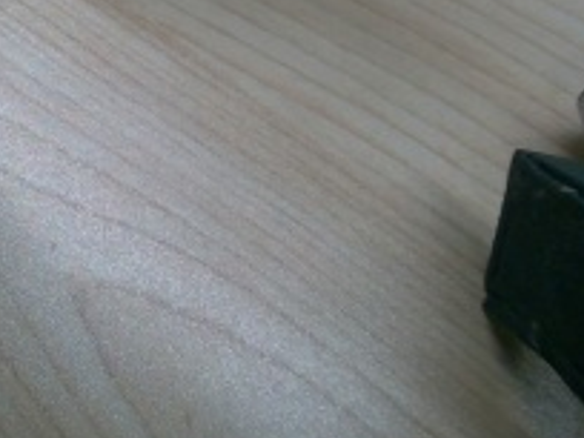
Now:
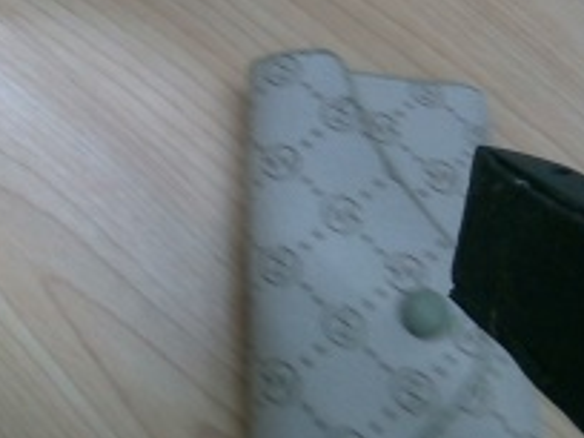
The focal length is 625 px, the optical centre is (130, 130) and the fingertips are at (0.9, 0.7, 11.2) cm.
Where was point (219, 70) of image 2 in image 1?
[500, 96]
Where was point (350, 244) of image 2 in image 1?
out of view
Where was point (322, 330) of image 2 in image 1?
out of view
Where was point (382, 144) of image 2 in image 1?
out of view
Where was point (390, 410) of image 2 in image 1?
out of view
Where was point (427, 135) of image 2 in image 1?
out of view
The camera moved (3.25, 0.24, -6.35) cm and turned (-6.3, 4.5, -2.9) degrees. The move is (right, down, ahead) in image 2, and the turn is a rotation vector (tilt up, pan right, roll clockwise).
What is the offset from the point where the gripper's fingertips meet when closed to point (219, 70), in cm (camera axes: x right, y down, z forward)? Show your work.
In image 1: (500, 96)
Lens distortion: small
Without the rotation = (500, 96) rotated by (6.3, -4.5, 2.9) degrees = (443, 46)
Shift in x = 443 - 219 = 224 px
Pixels from centre = 443 - 130 = 313 px
Depth = (focal length * move right - pixels from centre * move ahead) / shift = (625 * 3.25 - 313 * (-6.35)) / 224 = (2031.25 - (-1987.55)) / 224 = 4018.8 / 224 = 17.9 cm
Right of the camera = (x - centre x) * depth / focal length = (219 - 130) * 17.9 / 625 = 2.5 cm
Down from the camera = (y - centre y) * depth / focal length = (70 - 130) * 17.9 / 625 = -1.7 cm
Offset = (right, down, depth) - fingertips = (2.5, -1.7, 17.9) - (0.9, 0.7, 11.2) = (1.6, -2.4, 6.7) cm
Between the fingers? no
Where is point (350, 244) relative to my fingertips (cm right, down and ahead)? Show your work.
In image 1: out of view, so can't triangulate
Estimated depth ≈ 13.5 cm
Right of the camera = (x - centre x) * depth / focal length = (350 - 130) * 13.5 / 625 = 4.8 cm
Down from the camera = (y - centre y) * depth / focal length = (244 - 130) * 13.5 / 625 = 2.5 cm
Offset = (right, down, depth) - fingertips = (4.8, 2.5, 13.5) - (0.9, 0.7, 11.2) = (3.9, 1.8, 2.3) cm
Between the fingers? no
